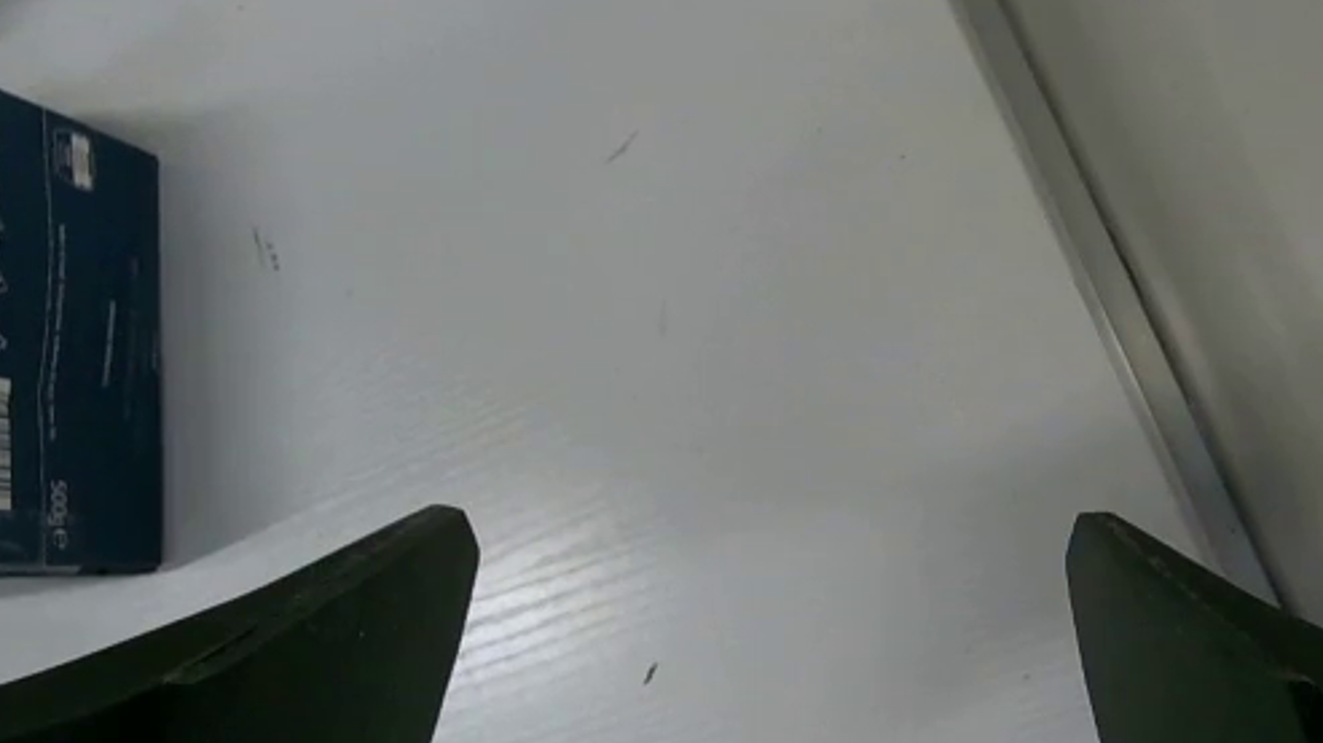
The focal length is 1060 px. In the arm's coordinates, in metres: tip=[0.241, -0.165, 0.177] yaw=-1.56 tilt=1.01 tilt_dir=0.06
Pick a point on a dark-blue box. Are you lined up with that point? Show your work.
Dark-blue box: pixel (41, 223)
Where the gripper would land, going straight down: (839, 540)
Offset right in the image: about -0.223 m
Offset up in the image: about 0.087 m
Image right, in the arm's axes = (cos(yaw), sin(yaw)) = (cos(-1.56), sin(-1.56)) = (0.011, -1.000)
Image up, in the arm's axes = (-sin(yaw), cos(yaw)) = (1.000, 0.011)
Move = offset right * image right + offset up * image up = -0.223 * (0.011, -1.000) + 0.087 * (1.000, 0.011) = (0.085, 0.224) m
Goal = tip + move = (0.241, -0.165) + (0.085, 0.224) = (0.326, 0.059) m
Distance to move = sqrt(0.085^2 + 0.224^2) = 0.240 m
Lined up (within 0.02 m)? 0.240 >= 0.02, so no
